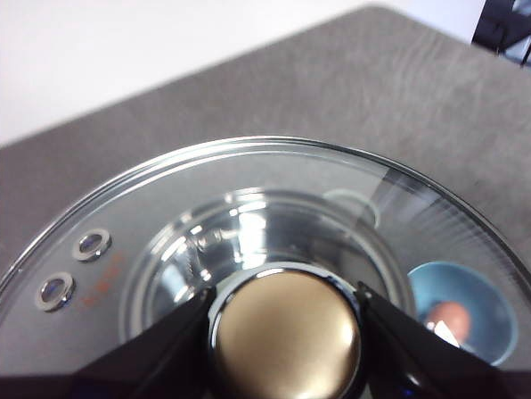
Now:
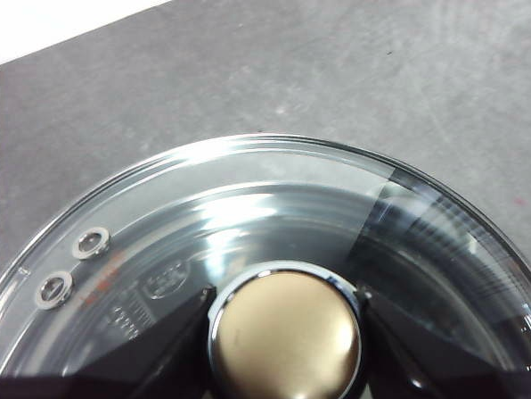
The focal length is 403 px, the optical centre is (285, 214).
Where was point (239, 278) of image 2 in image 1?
moved
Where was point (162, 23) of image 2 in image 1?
[195, 86]
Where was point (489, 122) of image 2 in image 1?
[427, 157]
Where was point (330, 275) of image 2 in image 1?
moved
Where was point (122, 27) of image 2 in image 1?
[166, 88]
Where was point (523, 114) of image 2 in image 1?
[452, 151]
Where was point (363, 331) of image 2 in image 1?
on the gripper
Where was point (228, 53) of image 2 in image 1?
[243, 107]
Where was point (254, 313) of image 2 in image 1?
moved
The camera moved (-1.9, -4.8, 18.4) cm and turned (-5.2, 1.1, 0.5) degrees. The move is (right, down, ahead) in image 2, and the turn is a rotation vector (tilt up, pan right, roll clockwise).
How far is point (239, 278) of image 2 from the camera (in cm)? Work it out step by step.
Match in image 1: it moved, so can't triangulate
Estimated depth ≈ 11.3 cm
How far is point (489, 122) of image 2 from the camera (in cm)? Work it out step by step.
Match in image 1: (427, 157)
Lens distortion: small
Without the rotation = (427, 157) rotated by (5.2, -1.1, -0.5) degrees = (420, 118)
Disparity in x = 420 − 489 = -69 px
Pixels from centre = 420 − 285 = 135 px
Depth = (focal length × move right − pixels from centre × move ahead) / disparity = (403 × (-1.9) − 135 × 18.4) / (-69) = (-765.7 − 2484) / (-69) = -3249.7 / (-69) = 47.1 cm
